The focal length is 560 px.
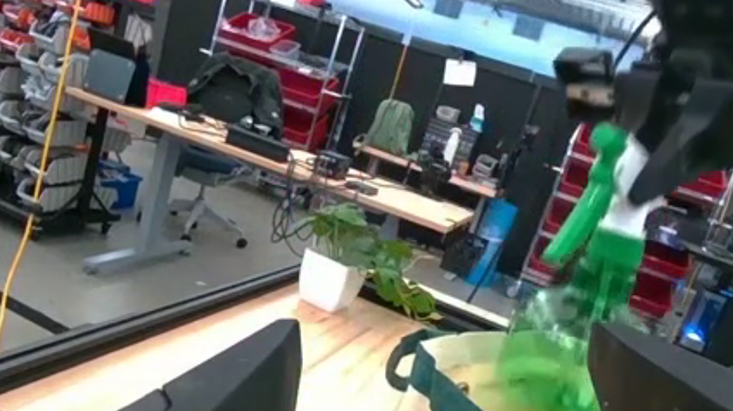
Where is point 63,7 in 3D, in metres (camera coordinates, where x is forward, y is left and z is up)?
(2.859, 1.460, 0.950)

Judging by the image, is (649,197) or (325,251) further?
(325,251)

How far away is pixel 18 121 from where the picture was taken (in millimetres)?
2893

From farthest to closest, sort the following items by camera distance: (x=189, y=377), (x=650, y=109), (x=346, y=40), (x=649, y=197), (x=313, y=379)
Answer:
(x=346, y=40) > (x=313, y=379) > (x=650, y=109) > (x=649, y=197) > (x=189, y=377)

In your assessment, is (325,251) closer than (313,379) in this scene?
No

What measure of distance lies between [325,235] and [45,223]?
273.7cm

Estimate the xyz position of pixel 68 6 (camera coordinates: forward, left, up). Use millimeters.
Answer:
(2858, 1435, 958)

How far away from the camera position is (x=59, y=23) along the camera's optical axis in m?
2.860

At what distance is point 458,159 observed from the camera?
3947 mm

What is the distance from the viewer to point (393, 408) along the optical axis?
0.521m

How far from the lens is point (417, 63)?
4.239 m

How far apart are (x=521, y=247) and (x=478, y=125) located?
938mm

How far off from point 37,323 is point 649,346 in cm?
245.4

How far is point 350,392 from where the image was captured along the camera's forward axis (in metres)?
0.526

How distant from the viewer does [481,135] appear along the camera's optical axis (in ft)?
13.416

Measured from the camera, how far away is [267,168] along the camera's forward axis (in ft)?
8.226

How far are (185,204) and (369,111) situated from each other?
152.9 centimetres
